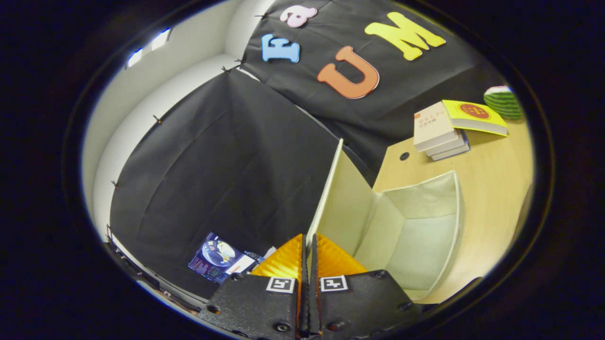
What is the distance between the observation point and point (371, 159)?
106.7cm

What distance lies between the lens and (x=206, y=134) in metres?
0.797

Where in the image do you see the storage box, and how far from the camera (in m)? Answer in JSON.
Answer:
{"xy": [416, 236], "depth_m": 0.318}

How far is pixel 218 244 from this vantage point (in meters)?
0.624

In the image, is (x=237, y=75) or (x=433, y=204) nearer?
(x=433, y=204)

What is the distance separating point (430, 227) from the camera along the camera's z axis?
0.296 m

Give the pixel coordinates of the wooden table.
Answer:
(491, 184)

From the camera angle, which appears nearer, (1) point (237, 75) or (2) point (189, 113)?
(2) point (189, 113)

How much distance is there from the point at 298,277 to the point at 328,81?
3.267ft

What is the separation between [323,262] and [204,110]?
1164 millimetres

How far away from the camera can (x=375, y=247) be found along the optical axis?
0.293 meters

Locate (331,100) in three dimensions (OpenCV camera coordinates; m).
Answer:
(0.148, -0.546, 0.866)

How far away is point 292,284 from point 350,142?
109.3cm

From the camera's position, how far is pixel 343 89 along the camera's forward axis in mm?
756

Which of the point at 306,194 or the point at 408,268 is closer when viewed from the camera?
the point at 408,268

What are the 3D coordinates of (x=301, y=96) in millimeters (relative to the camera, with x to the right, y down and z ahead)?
(-48, -638, 952)

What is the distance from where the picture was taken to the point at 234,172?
33.29 inches

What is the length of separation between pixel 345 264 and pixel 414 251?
1.187ft

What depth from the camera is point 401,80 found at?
500 mm

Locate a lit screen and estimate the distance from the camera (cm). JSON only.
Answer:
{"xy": [219, 258], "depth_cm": 60.3}
